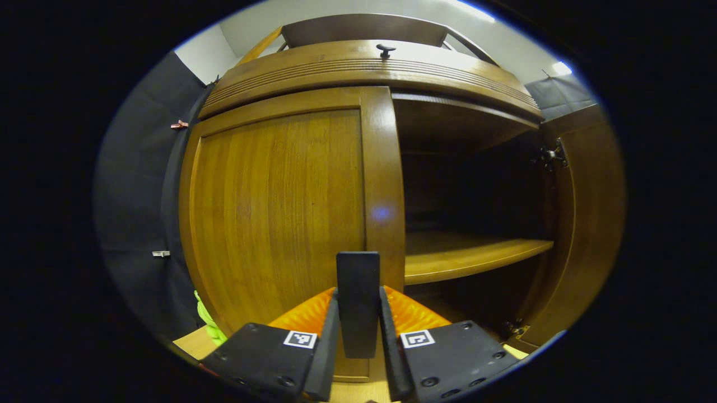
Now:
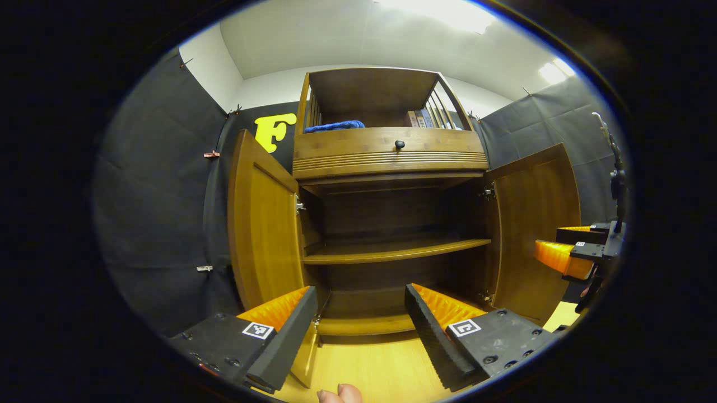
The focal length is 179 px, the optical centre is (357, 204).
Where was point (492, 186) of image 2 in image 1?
[558, 145]
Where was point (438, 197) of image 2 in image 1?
[452, 173]
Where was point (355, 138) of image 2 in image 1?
[309, 51]
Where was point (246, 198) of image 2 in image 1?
moved
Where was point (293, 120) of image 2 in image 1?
hidden
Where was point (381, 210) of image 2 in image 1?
hidden
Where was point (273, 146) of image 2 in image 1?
hidden
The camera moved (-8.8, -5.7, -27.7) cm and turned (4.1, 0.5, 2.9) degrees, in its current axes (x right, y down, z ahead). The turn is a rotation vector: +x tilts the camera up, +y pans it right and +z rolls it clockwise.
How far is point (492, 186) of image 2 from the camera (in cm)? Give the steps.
In image 1: (558, 145)
Lens distortion: too large to triangulate
Depth by eye ~ 40.9 cm
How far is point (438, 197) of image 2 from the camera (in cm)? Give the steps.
In image 1: (452, 173)
Lens distortion: too large to triangulate
Depth by eye ~ 82.7 cm
